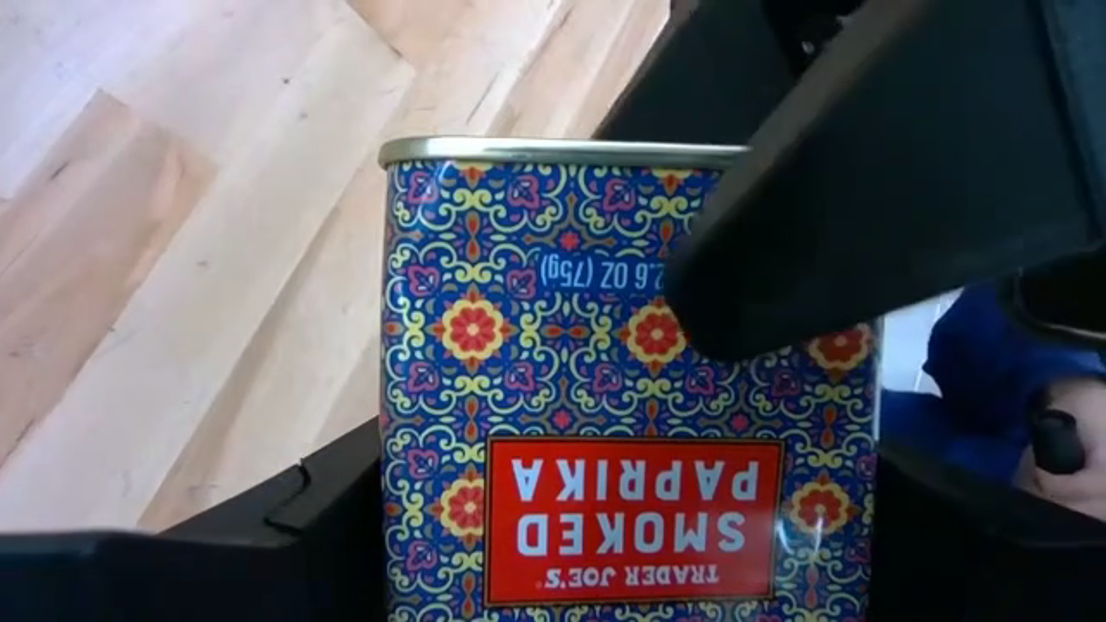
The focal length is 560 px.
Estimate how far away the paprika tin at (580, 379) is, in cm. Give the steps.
True size ~ 5.9 cm
Edge pixels: (384, 379), (877, 379)
Size in pixels = 877 - 384 = 493 px
Distance from the camera = focal length * true size / size in pixels = 560 * 5.9 / 493 = 6.7 cm
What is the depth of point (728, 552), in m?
0.069
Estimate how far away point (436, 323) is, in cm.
6.4
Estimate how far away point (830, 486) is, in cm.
6.9
